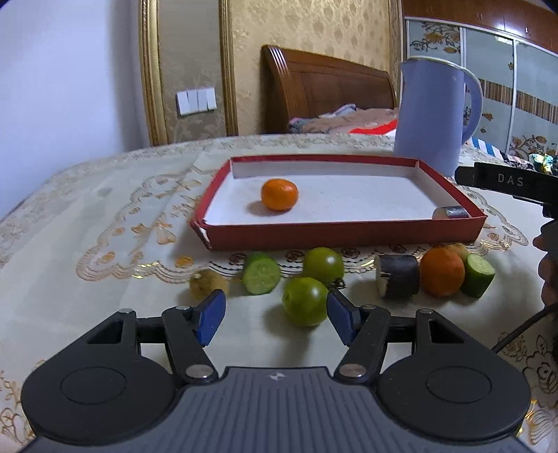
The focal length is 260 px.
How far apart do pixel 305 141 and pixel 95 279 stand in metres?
0.536

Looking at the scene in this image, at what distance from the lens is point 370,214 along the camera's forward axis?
29.9 centimetres

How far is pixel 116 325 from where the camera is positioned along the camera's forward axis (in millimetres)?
80

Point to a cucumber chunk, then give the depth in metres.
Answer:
(262, 274), 0.196 metres

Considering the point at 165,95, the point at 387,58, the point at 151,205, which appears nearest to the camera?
the point at 151,205

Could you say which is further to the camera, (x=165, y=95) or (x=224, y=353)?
(x=165, y=95)

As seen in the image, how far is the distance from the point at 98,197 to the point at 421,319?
475 millimetres

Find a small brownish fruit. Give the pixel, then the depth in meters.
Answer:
(204, 284), 0.182 meters

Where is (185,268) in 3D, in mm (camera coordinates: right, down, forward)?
(-84, 34, 230)

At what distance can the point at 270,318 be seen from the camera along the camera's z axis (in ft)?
0.598

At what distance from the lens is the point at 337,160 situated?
15.33 inches

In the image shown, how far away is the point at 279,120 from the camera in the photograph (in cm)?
121.9

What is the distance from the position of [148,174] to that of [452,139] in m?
0.593

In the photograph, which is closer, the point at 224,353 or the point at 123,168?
the point at 224,353

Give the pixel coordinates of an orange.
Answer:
(442,272)

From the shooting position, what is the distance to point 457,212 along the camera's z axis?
24.0 centimetres

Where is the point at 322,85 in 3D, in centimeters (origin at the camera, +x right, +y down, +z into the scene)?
(27.6, -88.1, 137.9)

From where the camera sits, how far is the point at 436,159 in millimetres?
420

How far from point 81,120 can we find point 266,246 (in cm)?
87.7

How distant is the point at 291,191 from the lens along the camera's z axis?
0.301 m
